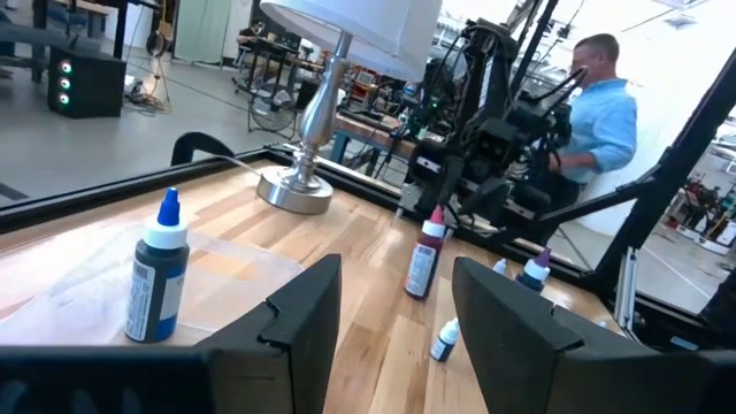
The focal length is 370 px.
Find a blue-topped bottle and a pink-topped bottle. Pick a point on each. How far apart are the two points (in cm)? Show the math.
Blue-topped bottle: at (162, 248), depth ≈ 26.0 cm
Pink-topped bottle: at (426, 258), depth ≈ 46.7 cm
Difference in the image plane ≈ 21.8 cm
Depth difference = 46.7 − 26.0 = 20.7 cm
Total distance = √(difference in the image plane² + depth difference²) = √(21.8² + 20.7²) = 30.1 cm
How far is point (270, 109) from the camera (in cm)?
478.9
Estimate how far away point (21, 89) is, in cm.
323.3
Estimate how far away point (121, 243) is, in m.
0.384
